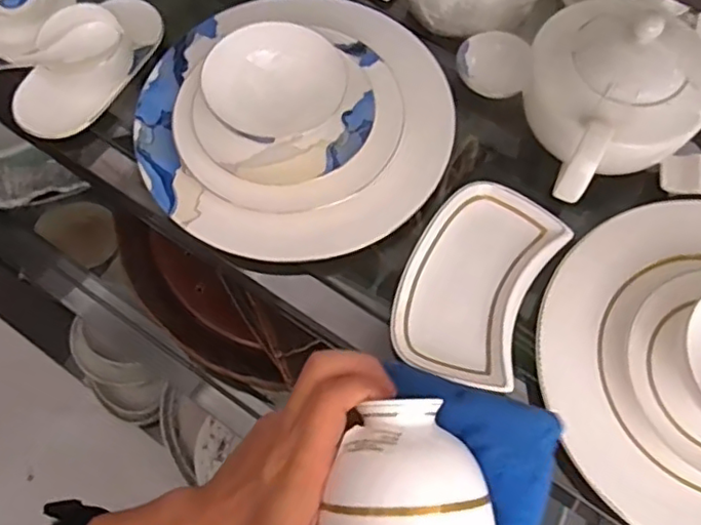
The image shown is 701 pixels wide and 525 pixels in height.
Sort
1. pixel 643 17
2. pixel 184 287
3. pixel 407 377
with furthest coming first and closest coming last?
pixel 184 287
pixel 643 17
pixel 407 377

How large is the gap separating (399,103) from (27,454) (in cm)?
134.3

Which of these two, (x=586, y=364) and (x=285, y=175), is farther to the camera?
(x=285, y=175)

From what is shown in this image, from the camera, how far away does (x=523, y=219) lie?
20.07 inches

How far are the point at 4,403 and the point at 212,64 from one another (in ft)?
4.278

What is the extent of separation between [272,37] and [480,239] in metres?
0.230

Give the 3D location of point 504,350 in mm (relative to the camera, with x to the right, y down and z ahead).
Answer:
(111, 63, 462)

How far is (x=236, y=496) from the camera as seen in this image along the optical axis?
323mm

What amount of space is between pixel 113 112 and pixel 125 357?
0.799 meters

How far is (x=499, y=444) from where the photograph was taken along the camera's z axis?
1.063 feet

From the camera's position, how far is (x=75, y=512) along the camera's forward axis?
1.162 feet

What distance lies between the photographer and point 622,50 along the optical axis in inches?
17.88

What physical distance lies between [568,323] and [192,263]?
0.536 m

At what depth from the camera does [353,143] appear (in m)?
0.515

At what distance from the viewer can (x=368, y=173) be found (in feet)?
1.691

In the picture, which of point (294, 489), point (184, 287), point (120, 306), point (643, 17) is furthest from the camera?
point (120, 306)

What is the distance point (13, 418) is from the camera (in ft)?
4.860

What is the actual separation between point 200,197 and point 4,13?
263 mm

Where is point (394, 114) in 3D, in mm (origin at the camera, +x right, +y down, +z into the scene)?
(36, -122, 526)

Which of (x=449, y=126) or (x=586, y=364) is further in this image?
(x=449, y=126)

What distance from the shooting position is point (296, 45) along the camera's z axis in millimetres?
510

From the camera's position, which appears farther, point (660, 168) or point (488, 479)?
point (660, 168)

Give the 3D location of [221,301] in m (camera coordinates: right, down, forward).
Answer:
(-0.169, 0.052, 0.840)
